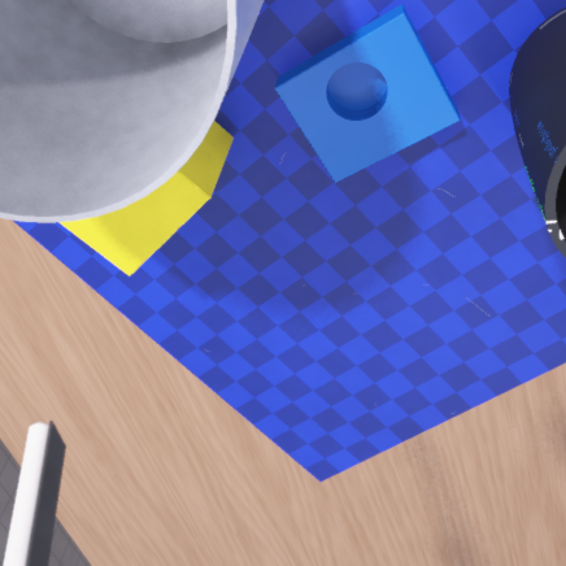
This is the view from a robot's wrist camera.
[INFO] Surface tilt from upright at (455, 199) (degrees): 90
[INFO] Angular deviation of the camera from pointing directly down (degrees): 36
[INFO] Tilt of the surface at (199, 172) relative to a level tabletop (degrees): 90
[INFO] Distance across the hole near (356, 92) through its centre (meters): 0.03
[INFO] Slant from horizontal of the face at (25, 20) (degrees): 89
